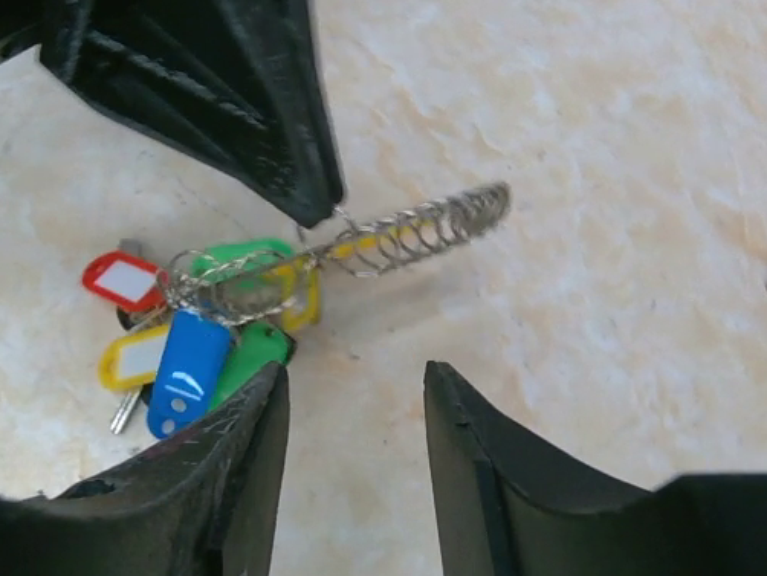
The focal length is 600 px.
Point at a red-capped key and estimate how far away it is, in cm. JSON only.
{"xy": [122, 278], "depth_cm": 24.8}
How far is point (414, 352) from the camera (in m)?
0.287
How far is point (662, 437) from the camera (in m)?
0.306
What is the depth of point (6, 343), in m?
0.244
